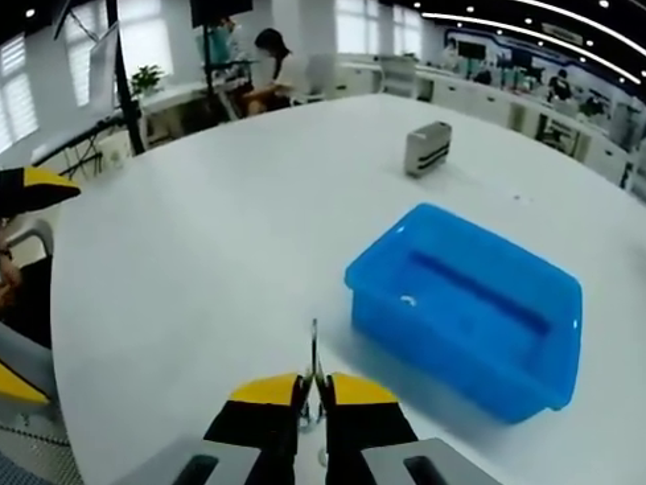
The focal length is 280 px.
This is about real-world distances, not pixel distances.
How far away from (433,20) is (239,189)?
6.936 meters

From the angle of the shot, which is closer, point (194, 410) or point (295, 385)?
point (295, 385)

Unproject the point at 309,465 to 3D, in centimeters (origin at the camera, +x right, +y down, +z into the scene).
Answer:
(-0.6, 12.9, 12.4)

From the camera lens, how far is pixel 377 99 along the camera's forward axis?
90.5cm

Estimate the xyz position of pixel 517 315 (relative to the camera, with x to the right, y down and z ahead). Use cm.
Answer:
(17.2, 6.4, 19.8)

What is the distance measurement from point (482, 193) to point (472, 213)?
7.5 cm

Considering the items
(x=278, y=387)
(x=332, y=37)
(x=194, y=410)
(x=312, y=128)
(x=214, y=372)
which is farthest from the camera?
(x=332, y=37)

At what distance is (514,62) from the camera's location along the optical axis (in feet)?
11.018

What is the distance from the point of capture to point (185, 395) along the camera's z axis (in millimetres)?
154

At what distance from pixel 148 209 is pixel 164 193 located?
0.151 feet

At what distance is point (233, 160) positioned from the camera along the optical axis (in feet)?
1.510

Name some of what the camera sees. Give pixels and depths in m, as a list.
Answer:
- shallow blue plastic container [466,304]: 0.213 m

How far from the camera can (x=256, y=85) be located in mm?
1959

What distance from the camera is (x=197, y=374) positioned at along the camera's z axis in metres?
0.168

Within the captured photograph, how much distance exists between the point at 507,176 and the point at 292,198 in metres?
0.395

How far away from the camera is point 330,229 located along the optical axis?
11.76 inches

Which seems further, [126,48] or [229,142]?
[126,48]

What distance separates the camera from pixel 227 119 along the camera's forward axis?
81.67 inches
